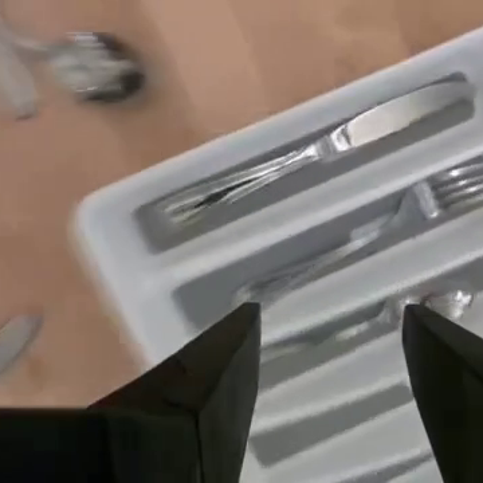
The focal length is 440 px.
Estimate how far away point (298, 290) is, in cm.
28.5
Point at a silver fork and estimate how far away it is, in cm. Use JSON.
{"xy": [466, 187], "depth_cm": 28.1}
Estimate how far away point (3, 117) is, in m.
0.24
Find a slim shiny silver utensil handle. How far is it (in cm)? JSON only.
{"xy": [185, 207], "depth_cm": 26.0}
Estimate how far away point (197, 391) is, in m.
0.06
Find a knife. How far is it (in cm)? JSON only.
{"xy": [405, 109], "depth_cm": 26.4}
